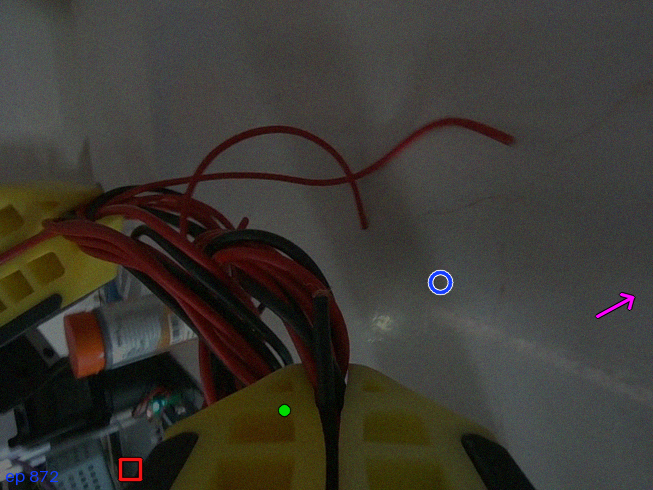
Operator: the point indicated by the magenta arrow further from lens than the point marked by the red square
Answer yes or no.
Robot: No.
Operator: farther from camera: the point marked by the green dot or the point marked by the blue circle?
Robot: The point marked by the blue circle.
